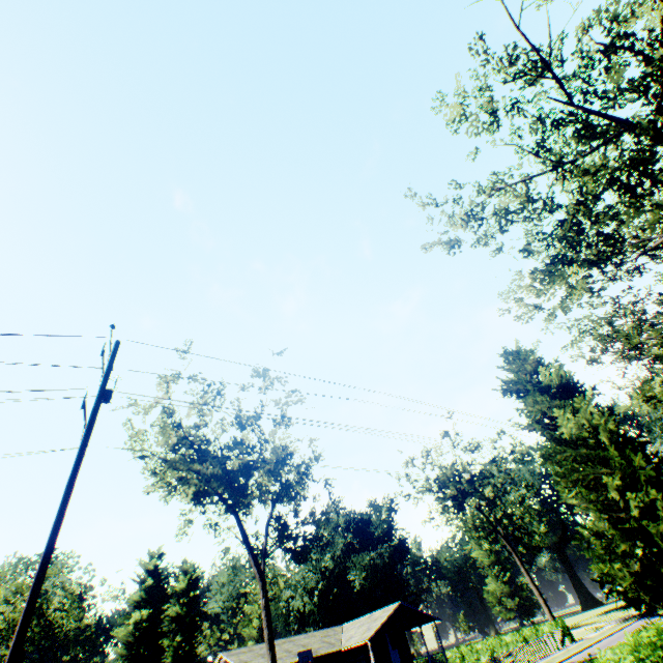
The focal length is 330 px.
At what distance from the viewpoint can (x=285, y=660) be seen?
30.8 m

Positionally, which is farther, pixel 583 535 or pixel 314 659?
pixel 314 659

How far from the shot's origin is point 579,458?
684 inches

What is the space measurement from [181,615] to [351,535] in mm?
33289

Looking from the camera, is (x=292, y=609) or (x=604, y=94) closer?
(x=604, y=94)

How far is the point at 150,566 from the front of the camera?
56688mm

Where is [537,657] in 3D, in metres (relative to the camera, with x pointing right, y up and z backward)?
(17.47, -27.67, -28.16)

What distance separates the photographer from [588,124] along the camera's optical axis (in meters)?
14.0

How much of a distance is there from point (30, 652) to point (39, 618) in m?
20.1

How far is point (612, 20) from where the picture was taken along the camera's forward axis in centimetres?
1274

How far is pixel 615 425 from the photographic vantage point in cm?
1781

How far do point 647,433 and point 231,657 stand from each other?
315ft

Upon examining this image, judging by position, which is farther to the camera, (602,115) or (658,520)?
(658,520)

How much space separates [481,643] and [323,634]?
17556 millimetres

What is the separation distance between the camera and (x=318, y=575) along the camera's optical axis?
51906 millimetres

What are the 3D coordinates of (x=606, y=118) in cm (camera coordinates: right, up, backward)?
(1112, 860, -1340)

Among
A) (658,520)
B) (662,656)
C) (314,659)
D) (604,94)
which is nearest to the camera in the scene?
(662,656)

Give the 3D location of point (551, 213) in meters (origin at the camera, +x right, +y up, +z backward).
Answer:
(11.39, 6.09, -17.16)

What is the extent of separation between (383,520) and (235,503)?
42.4 meters

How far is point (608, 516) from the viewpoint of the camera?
632 inches

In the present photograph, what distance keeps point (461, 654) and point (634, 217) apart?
48.3 metres

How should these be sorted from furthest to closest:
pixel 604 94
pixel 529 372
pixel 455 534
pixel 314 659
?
pixel 455 534 > pixel 314 659 > pixel 529 372 > pixel 604 94

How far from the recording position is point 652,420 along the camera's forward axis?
69.7 m
